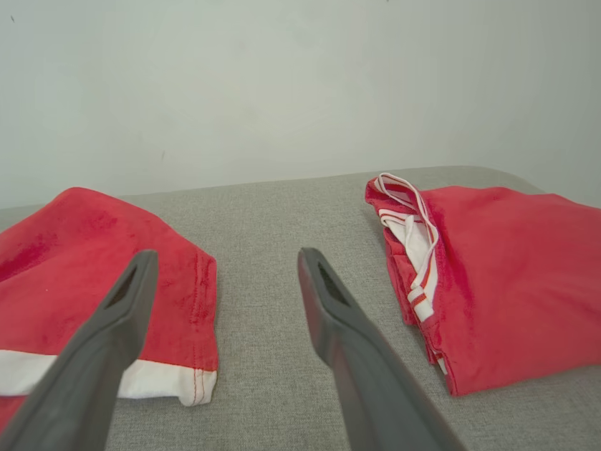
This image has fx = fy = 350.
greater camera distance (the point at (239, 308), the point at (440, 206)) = the point at (440, 206)
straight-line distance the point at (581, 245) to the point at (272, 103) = 0.461 m
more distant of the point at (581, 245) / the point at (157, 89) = the point at (157, 89)
